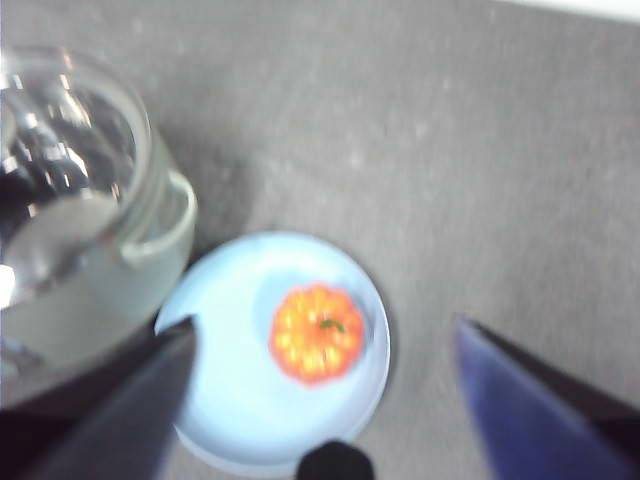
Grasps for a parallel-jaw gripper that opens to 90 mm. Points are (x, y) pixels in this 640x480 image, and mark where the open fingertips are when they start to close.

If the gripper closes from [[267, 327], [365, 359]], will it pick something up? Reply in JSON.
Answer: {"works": true}

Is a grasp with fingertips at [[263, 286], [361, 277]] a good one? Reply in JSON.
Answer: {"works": false, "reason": "slips"}

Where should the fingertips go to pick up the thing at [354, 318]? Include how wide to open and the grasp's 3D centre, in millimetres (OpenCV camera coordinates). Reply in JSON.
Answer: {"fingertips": [[264, 342], [369, 333]], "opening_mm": 90, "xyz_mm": [-9, 85, 384]}

